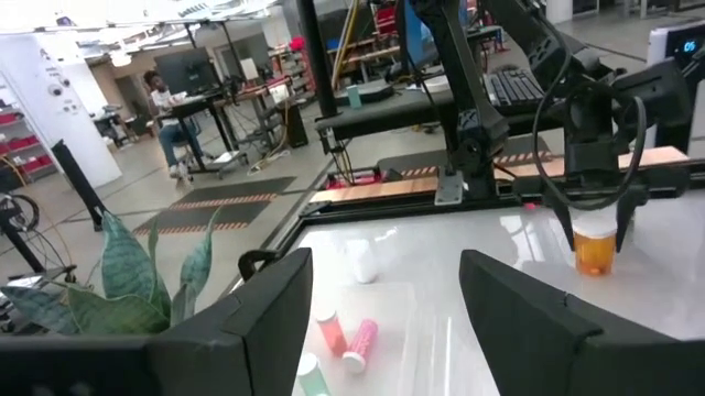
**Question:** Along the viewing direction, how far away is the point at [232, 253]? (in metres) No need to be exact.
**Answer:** About 2.51 m

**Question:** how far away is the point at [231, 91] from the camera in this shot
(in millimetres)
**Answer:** About 4169 mm

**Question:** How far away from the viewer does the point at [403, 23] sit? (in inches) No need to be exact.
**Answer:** About 29 in

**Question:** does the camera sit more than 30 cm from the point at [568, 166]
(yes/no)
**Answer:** Yes

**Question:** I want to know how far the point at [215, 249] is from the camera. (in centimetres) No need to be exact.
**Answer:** About 262 cm

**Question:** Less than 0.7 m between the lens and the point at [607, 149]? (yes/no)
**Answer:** Yes

